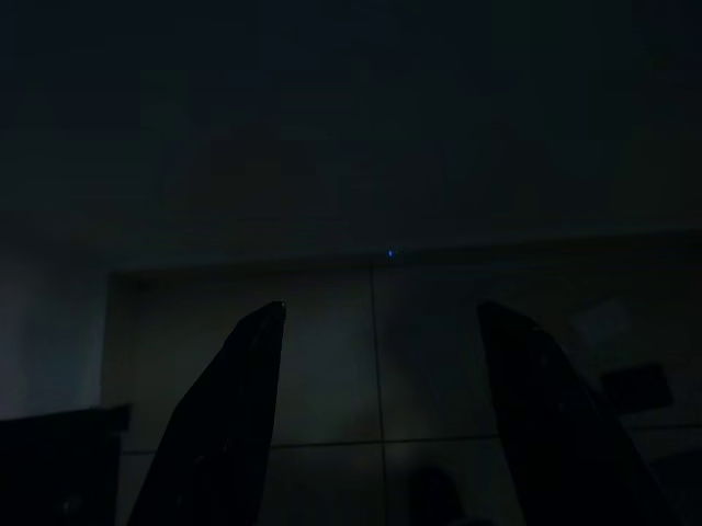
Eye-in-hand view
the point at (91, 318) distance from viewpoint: 63 centimetres
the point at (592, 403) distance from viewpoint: 7 centimetres
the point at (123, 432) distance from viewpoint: 67 centimetres
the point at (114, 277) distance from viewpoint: 67 centimetres
